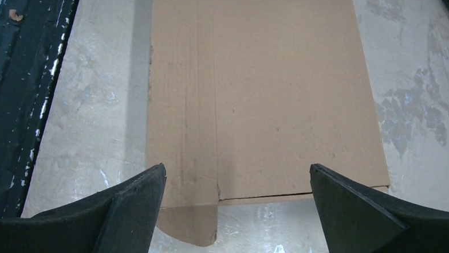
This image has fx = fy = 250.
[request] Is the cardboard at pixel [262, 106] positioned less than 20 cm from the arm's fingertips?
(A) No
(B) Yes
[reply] B
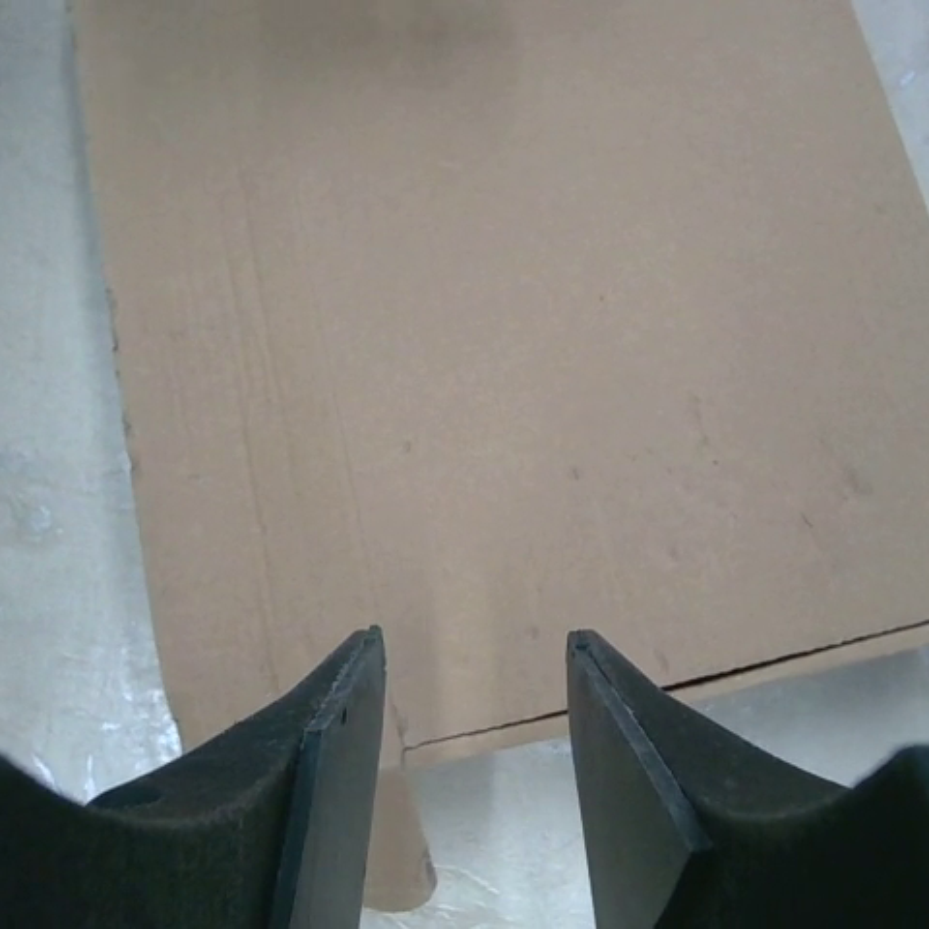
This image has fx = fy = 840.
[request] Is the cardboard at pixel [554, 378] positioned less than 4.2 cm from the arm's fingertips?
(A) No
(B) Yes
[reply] A
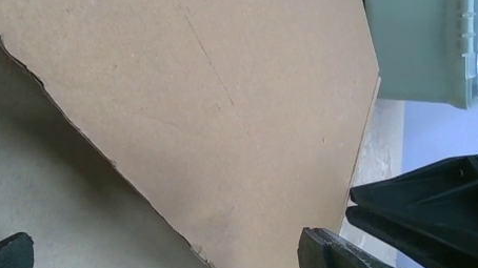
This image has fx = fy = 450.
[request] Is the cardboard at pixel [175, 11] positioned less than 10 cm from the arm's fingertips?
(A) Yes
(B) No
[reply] A
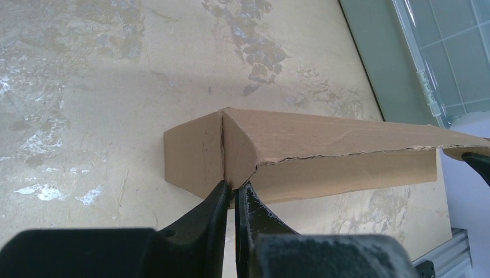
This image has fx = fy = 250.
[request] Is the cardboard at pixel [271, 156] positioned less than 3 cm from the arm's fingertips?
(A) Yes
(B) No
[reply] B
